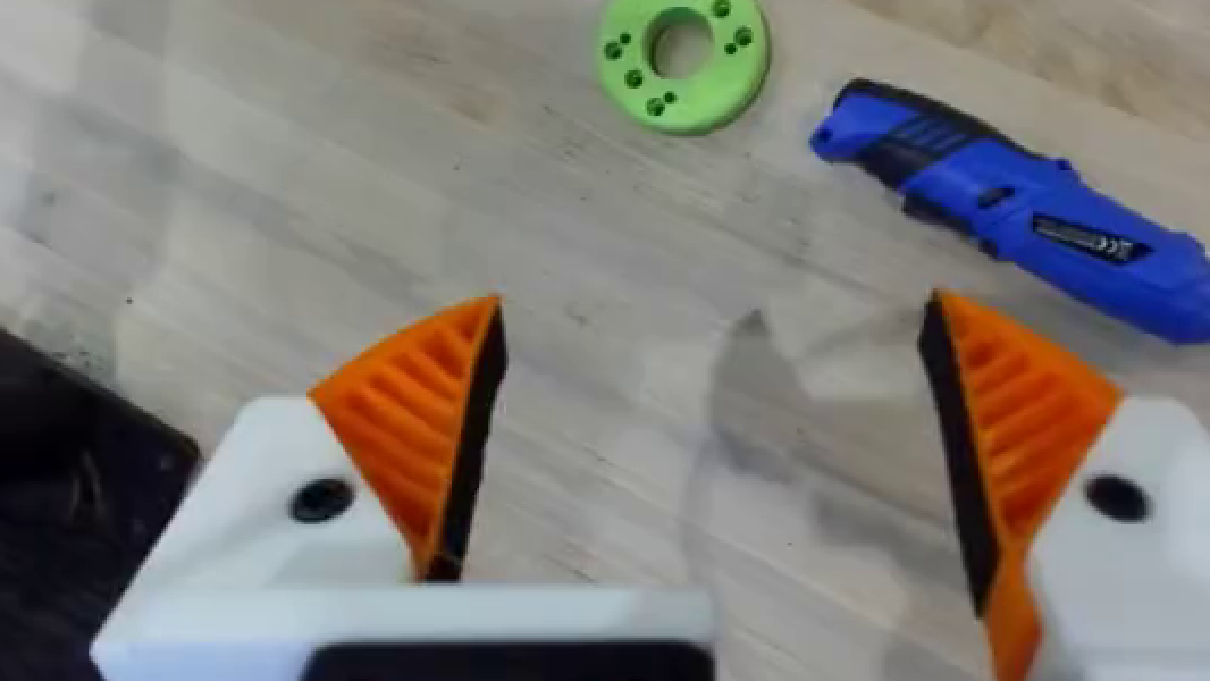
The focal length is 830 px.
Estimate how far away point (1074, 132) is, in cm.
41.1
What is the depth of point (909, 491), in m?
0.42
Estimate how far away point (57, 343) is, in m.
0.52
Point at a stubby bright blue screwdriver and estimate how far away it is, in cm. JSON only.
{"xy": [1002, 194], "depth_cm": 37.2}
